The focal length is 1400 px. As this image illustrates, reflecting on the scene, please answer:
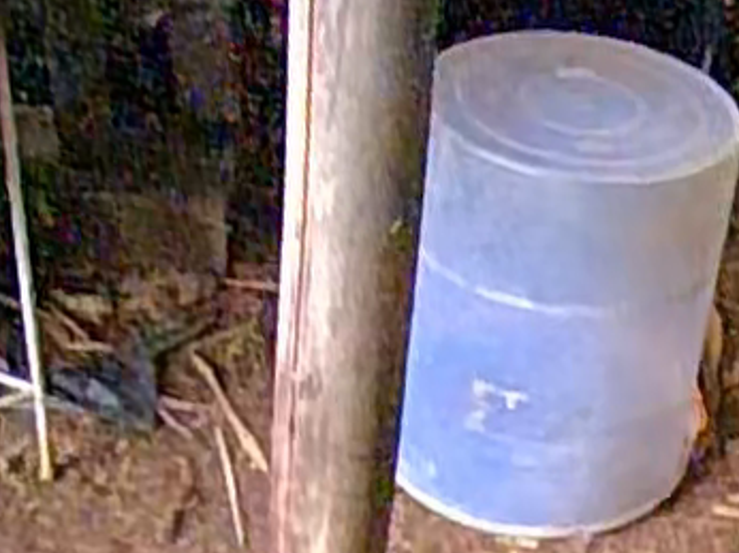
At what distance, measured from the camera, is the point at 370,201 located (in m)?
0.637

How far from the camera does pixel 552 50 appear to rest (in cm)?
118.7

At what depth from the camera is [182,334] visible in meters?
1.442

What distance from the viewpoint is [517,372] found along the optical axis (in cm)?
113.5

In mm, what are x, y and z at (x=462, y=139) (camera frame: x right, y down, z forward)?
(71, -105, 1077)

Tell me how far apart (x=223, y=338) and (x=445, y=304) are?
36.7cm

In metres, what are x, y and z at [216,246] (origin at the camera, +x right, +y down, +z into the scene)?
(-0.157, -0.031, 1.518)

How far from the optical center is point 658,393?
114.2 cm

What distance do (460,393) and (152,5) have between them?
0.777 metres

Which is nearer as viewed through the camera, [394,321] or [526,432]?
[394,321]

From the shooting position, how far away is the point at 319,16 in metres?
0.569

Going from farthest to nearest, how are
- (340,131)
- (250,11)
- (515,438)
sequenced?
(250,11)
(515,438)
(340,131)

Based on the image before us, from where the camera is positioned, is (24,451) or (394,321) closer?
(394,321)

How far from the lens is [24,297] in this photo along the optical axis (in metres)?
1.191

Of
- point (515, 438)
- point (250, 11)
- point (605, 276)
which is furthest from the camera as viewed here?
point (250, 11)

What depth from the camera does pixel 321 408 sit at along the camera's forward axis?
2.290 ft

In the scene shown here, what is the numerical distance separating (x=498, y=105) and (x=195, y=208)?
1.717 ft

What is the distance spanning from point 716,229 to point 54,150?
78.4cm

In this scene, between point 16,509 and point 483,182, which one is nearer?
point 483,182

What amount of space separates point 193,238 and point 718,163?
0.656 metres

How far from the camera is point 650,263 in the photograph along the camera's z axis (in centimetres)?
105.7

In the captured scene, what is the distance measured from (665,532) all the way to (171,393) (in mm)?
503

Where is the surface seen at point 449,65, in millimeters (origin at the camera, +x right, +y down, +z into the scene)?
(64, -168, 1119)
